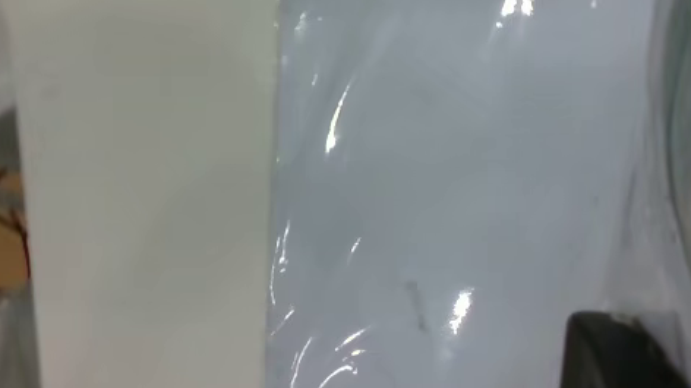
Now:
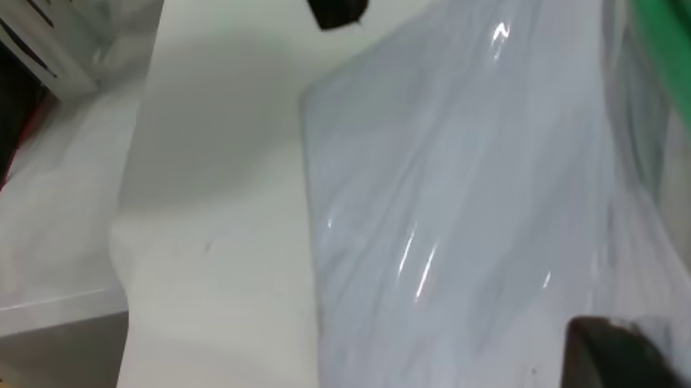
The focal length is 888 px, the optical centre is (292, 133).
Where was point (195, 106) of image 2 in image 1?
out of view
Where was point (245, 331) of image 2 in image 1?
out of view
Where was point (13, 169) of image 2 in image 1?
out of view
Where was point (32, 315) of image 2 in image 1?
out of view
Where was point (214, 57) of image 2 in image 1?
out of view
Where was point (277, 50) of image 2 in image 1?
out of view
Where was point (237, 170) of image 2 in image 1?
out of view
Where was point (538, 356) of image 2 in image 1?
out of view
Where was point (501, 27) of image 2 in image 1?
out of view
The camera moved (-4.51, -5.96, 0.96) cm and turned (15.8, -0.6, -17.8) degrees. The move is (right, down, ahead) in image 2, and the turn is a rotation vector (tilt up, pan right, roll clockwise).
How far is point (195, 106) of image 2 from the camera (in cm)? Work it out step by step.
In image 1: out of view, so can't triangulate
Estimated depth: about 46.9 cm
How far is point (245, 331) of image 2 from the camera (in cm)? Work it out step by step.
In image 1: out of view, so can't triangulate
Estimated depth: about 36.0 cm
